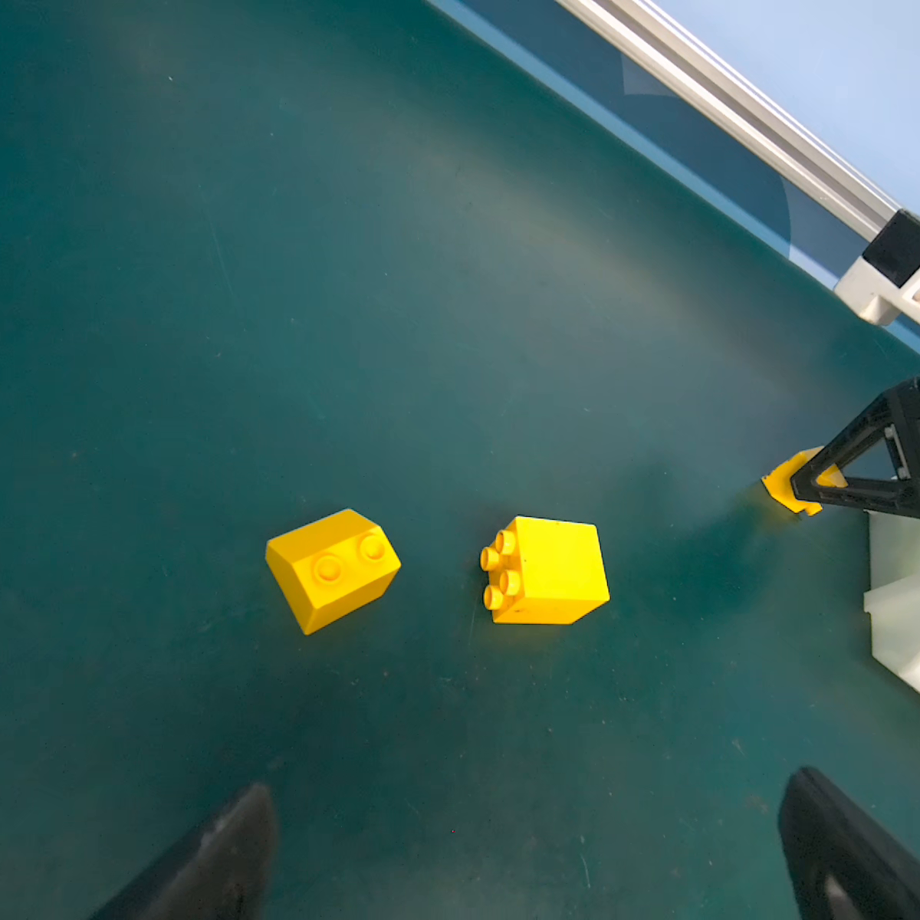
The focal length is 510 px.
- Does the studded yellow lego near (777, 484) lie closer than 66 centimeters to the tips of the claw? (Y/N)
- Y
